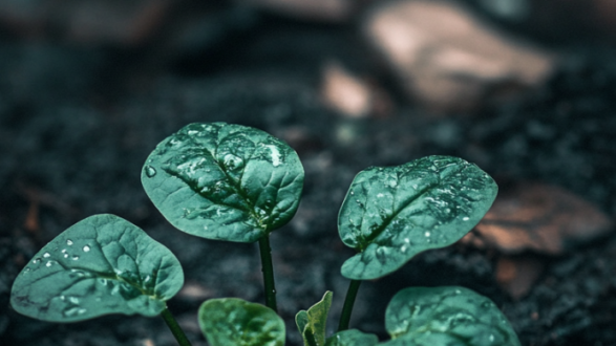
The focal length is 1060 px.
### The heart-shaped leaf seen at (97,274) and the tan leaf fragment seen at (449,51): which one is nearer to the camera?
The heart-shaped leaf.

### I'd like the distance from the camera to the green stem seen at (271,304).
19.0 cm.

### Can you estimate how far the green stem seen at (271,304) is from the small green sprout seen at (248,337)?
1.5 cm.

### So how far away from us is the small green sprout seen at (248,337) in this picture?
17.7 cm.

